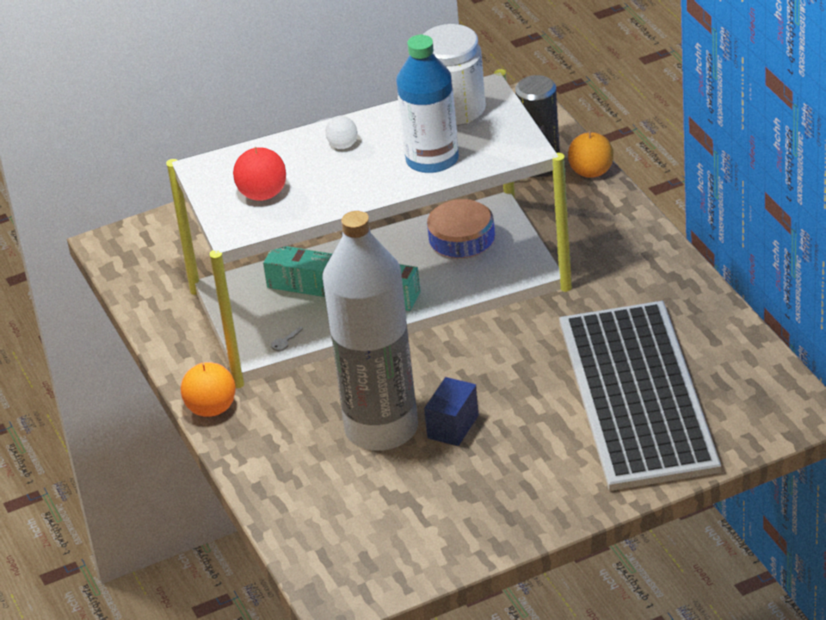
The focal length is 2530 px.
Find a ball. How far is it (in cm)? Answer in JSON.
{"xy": [341, 132], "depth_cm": 304.9}
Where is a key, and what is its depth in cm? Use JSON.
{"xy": [283, 342], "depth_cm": 309.2}
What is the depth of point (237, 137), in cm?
370.6
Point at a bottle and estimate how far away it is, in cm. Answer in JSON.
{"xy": [427, 109], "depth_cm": 296.3}
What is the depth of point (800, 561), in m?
3.86
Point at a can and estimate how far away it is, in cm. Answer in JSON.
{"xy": [460, 228], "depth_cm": 318.3}
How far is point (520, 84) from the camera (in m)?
3.27
